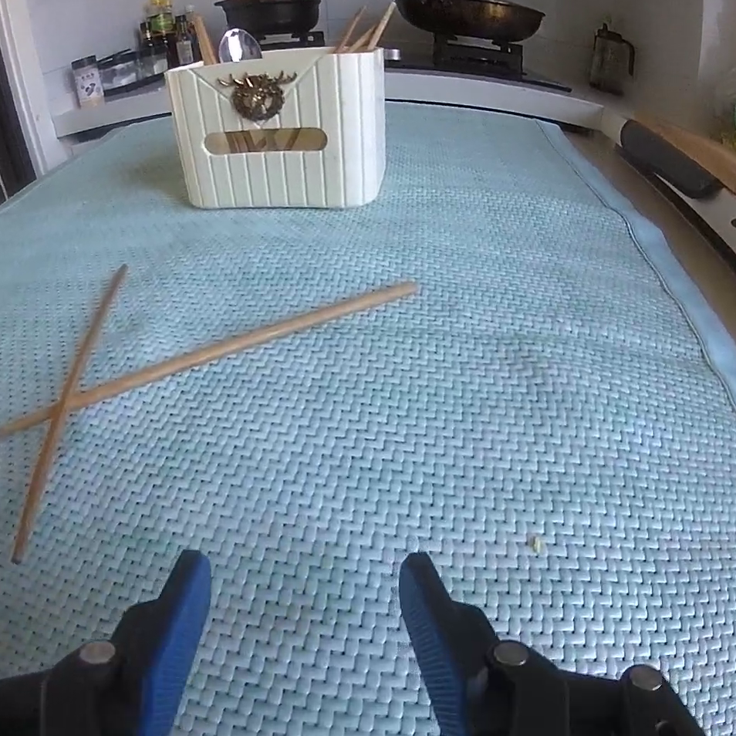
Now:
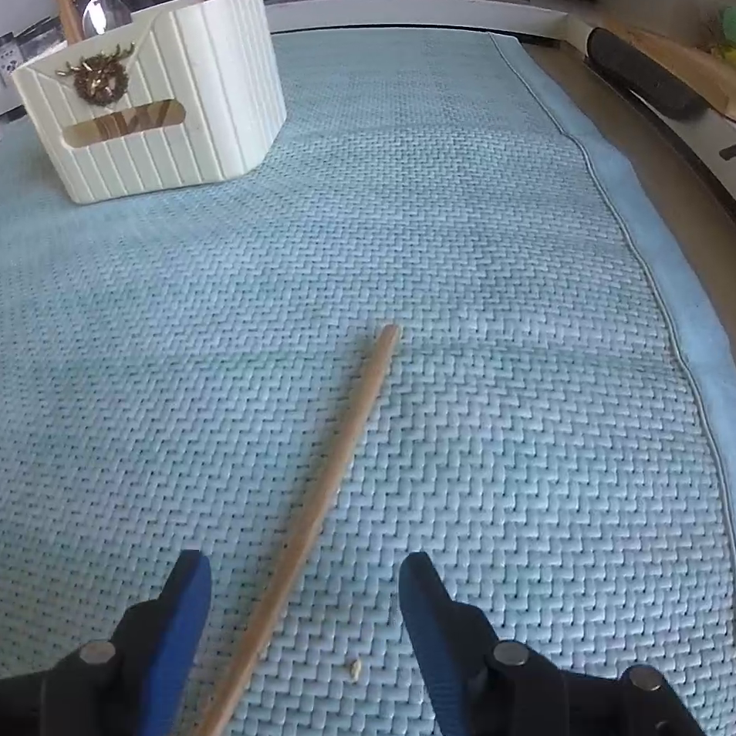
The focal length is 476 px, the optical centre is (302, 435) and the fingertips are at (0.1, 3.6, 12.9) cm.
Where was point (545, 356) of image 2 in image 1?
[623, 351]
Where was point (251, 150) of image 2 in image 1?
[371, 186]
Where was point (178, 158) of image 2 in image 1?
[309, 181]
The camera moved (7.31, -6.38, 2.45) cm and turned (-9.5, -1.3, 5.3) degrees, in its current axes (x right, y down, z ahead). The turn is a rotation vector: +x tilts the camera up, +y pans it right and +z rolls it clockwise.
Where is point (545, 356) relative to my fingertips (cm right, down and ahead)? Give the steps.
In image 1: (623, 351)
Lens distortion: too large to triangulate
Depth ≈ 17.4 cm
Right of the camera ≈ 9.9 cm
Down from the camera ≈ -3.3 cm
From the fingertips = (right, down, depth) - fingertips = (9.9, -3.3, 17.4) - (0.1, 3.6, 12.9) = (9.8, -6.9, 4.5) cm
Is that point where the fingertips would close? no
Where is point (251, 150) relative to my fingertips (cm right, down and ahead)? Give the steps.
In image 1: (371, 186)
Lens distortion: too large to triangulate
Depth ≈ 27.0 cm
Right of the camera ≈ -3.3 cm
Down from the camera ≈ -18.8 cm
From the fingertips = (right, down, depth) - fingertips = (-3.3, -18.8, 27.0) - (0.1, 3.6, 12.9) = (-3.4, -22.4, 14.1) cm
Is that point where the fingertips would close? no
